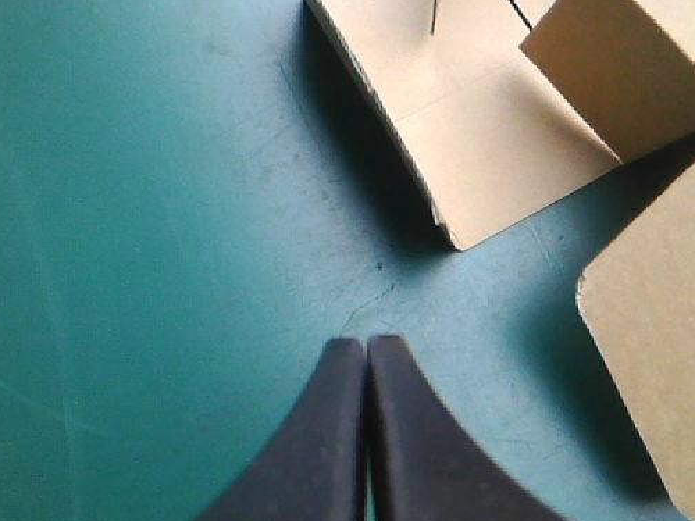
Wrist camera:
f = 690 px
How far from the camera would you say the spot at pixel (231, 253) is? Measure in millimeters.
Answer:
~361 millimeters.
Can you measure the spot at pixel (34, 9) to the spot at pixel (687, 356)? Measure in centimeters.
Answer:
~38.3 centimeters.
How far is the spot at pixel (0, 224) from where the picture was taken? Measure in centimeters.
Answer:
~36.4 centimeters.
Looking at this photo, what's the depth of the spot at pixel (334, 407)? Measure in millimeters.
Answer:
~92 millimeters.
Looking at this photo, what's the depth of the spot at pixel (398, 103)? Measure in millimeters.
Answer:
~376 millimeters.
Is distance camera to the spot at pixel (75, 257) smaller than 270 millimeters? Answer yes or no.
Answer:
No.
